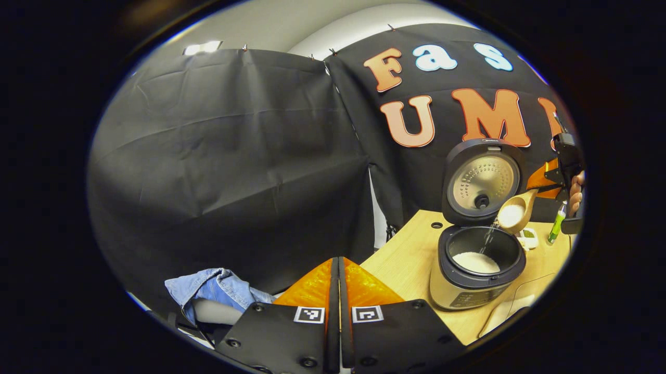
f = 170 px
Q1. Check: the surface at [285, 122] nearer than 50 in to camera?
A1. yes

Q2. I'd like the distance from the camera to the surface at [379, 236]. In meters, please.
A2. 1.37 m

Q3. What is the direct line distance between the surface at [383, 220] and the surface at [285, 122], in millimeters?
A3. 1082 mm

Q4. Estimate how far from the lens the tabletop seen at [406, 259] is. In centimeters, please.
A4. 51 cm

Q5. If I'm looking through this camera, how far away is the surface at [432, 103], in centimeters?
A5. 62 cm

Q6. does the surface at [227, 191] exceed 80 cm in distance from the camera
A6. no

